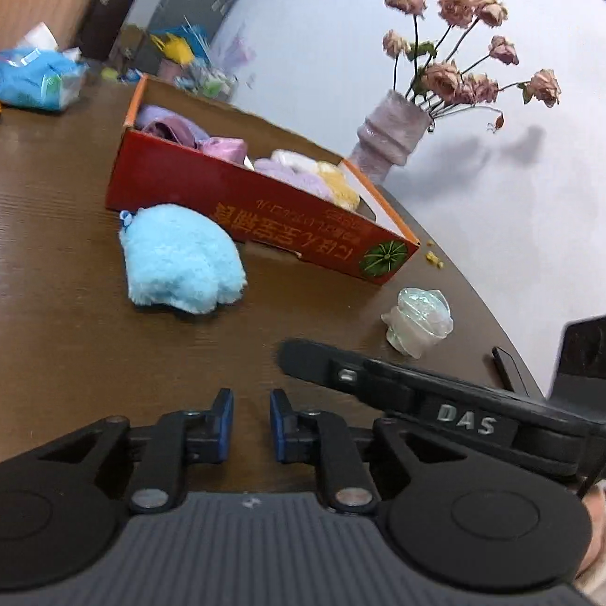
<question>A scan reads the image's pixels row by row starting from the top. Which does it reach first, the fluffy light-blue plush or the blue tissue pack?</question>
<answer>The blue tissue pack.</answer>
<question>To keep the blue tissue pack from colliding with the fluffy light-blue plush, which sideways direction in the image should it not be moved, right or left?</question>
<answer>Right.</answer>
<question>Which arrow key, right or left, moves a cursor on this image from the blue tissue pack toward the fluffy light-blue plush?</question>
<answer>Right.</answer>
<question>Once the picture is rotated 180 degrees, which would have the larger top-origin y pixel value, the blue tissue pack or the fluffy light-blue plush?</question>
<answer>The blue tissue pack.</answer>
